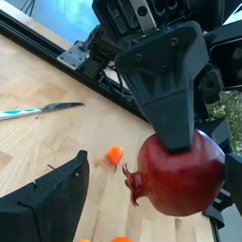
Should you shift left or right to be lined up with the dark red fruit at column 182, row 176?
right
